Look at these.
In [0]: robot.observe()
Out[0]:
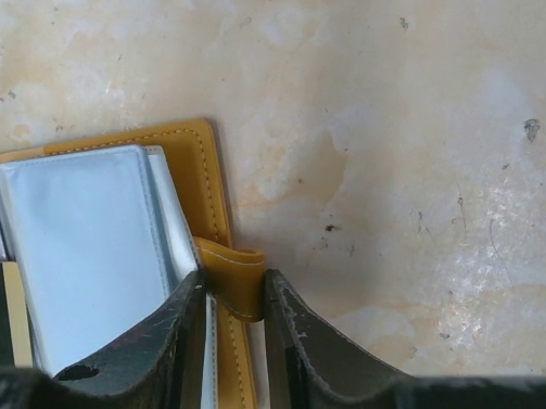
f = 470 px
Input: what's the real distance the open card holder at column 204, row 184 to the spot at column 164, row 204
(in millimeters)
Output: 14
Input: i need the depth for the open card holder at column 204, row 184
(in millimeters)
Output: 148
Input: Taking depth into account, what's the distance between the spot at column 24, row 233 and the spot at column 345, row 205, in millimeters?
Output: 106
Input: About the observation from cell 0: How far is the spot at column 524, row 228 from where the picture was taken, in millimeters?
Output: 133
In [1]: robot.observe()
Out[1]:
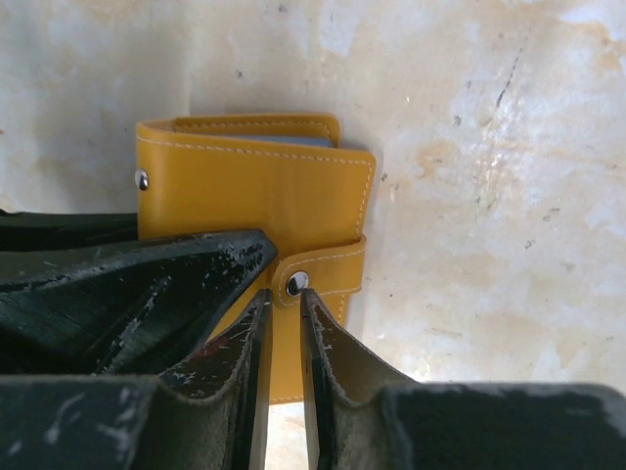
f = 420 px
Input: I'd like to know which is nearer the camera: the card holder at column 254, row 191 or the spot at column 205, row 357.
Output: spot at column 205, row 357
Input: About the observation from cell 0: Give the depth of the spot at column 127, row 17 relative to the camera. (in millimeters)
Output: 148
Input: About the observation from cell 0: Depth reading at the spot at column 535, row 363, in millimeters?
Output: 138
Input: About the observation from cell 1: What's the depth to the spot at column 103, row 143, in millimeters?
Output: 166
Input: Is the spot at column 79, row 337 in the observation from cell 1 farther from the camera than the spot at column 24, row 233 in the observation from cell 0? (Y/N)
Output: N.
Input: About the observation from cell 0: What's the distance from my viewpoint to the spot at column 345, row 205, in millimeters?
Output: 142
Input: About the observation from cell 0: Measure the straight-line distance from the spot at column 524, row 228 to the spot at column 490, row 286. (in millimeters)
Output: 19
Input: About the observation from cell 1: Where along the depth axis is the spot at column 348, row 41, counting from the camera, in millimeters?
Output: 142
